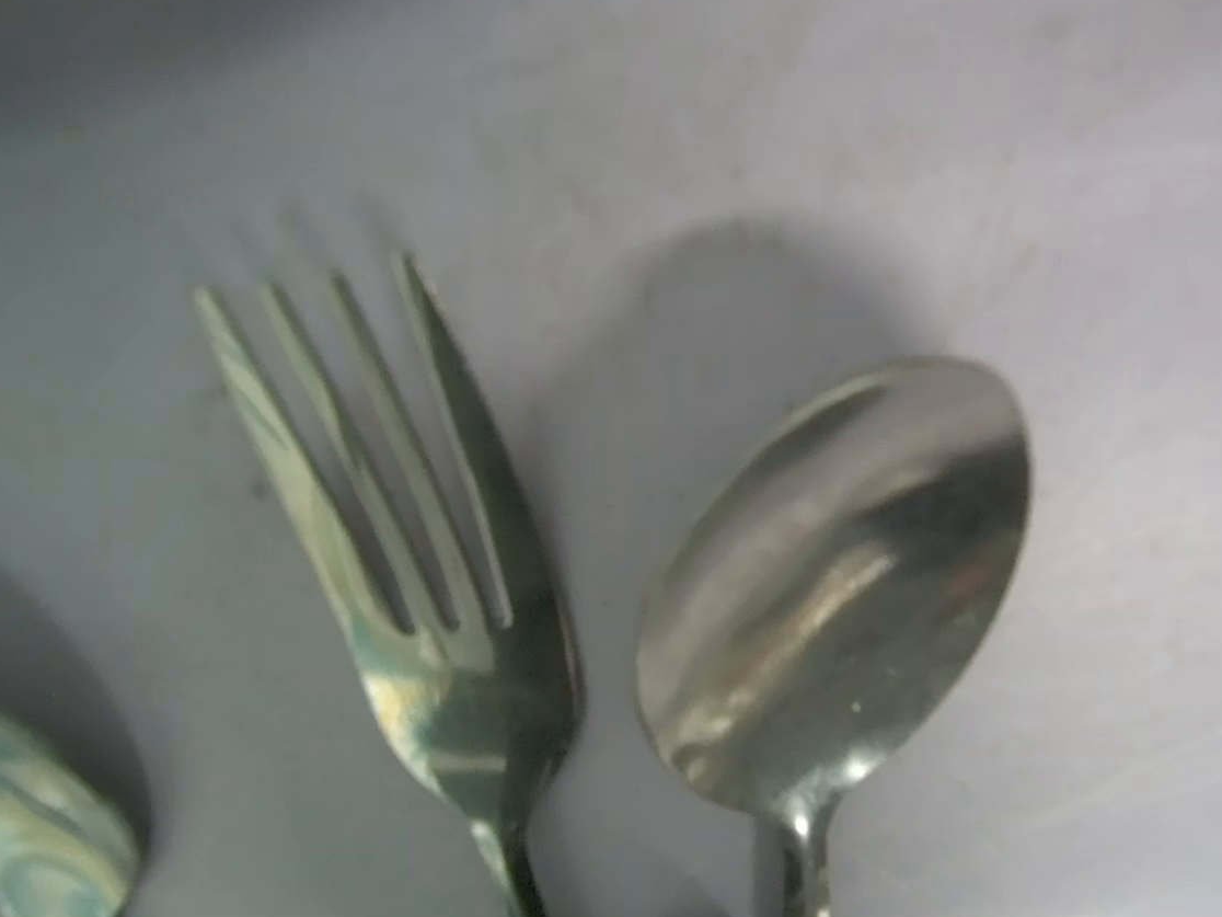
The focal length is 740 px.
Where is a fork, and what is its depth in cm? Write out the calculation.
Position in the image: (464, 653)
Endpoints: (377, 717), (569, 634)
Apparent size = √((569 − 377)² + (717 − 634)²) = 209 px
True size ≈ 2.3 cm
Depth = focal length × true size ÷ apparent size = 740 × 2.3 ÷ 209 = 8.1 cm
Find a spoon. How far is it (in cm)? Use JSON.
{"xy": [741, 680], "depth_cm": 7.5}
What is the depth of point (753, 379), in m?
0.067
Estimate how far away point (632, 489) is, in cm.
7.1
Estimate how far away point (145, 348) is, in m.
0.067
